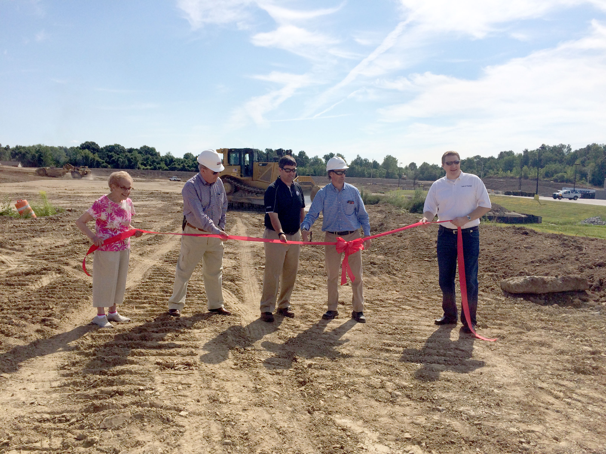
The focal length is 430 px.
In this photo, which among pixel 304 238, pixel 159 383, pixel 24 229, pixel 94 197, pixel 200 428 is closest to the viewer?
pixel 200 428

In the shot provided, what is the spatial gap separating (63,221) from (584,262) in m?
12.6

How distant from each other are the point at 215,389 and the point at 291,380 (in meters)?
0.65

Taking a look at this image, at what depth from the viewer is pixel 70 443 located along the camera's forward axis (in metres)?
2.77

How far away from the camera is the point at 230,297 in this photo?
627 centimetres

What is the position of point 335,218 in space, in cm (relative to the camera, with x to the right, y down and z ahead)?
(39, -10, 514)

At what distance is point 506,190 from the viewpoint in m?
67.6

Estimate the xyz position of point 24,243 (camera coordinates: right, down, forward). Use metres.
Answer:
(-5.89, 0.34, 9.10)

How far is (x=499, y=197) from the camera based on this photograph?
35375 mm

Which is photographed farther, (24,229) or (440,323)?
(24,229)

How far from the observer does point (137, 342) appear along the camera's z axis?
4320 millimetres

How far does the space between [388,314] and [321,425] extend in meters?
2.86

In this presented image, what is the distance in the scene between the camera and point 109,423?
2.96m

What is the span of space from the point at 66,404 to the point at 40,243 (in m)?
7.18

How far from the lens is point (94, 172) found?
56.4m

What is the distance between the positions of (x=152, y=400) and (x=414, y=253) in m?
7.70

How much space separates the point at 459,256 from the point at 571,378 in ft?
5.15

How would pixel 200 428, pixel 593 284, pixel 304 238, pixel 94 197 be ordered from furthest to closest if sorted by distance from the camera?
pixel 94 197
pixel 593 284
pixel 304 238
pixel 200 428

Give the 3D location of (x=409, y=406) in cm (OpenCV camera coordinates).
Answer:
(82, 138, 329)

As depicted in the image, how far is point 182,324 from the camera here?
4.91m

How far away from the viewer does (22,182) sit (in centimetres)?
3228

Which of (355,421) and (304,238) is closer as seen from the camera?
(355,421)

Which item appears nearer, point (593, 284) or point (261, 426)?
point (261, 426)
